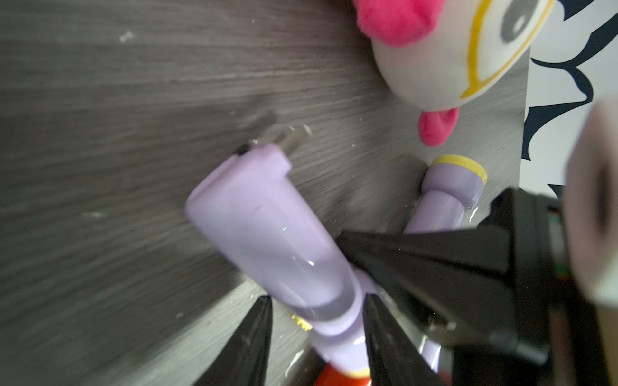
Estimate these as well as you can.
how much the gripper must go left-right, up-down and front-back for touching the lilac flashlight near [267, 240]? Answer in meters. Use signs: + is left and down and forward.
Answer: (+0.016, -0.039, -0.004)
